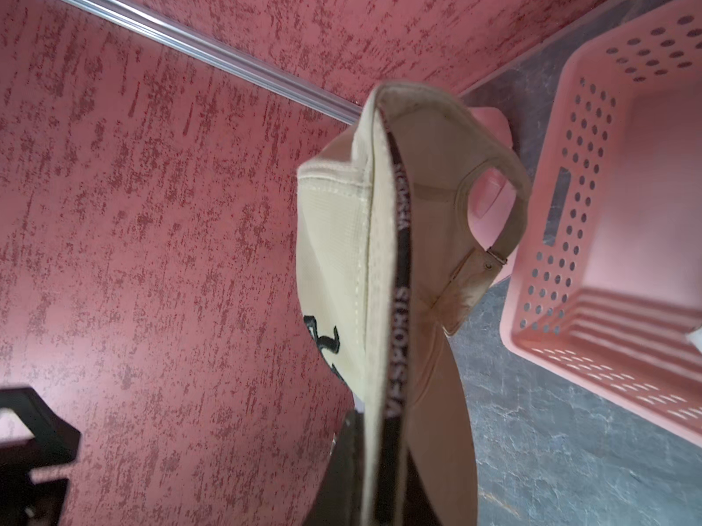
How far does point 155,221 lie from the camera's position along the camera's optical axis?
0.586 m

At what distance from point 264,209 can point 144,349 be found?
343 mm

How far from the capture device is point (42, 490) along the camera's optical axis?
214 millimetres

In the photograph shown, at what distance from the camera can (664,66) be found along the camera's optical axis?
0.737 feet

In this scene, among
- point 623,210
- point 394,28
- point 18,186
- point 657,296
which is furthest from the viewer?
point 18,186

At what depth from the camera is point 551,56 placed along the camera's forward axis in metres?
0.357

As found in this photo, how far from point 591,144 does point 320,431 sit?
2.447 ft

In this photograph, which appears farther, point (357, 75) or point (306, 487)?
point (306, 487)

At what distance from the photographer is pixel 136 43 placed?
1.818ft

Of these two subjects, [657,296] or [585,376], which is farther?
[657,296]

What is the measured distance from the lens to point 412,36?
0.450 metres

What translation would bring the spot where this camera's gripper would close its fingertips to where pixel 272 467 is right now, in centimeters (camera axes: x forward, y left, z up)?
(60.6, 18.5, -39.2)

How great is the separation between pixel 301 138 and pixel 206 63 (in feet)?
0.714

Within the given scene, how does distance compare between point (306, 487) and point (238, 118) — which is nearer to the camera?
point (238, 118)

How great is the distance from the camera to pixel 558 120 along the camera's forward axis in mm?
249

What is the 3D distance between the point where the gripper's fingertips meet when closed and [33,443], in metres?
0.242

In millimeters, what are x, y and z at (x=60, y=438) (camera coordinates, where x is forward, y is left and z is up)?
(200, 183, -104)

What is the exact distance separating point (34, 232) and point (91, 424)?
33.3 cm

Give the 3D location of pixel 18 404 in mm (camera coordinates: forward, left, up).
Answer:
(180, 188, -75)

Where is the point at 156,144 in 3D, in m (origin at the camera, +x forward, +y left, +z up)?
(0.578, 0.366, 0.210)

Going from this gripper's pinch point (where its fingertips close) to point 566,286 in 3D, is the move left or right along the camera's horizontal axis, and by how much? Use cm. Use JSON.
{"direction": "right", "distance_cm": 20.3}

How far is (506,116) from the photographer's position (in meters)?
0.409

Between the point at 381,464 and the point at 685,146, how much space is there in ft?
1.105

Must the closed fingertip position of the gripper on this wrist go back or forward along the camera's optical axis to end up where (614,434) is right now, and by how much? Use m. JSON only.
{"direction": "forward", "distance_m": 0.145}

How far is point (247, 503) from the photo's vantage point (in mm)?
688

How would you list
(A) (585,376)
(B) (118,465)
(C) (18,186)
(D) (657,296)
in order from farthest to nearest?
(B) (118,465)
(C) (18,186)
(D) (657,296)
(A) (585,376)

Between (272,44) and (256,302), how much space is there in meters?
0.476
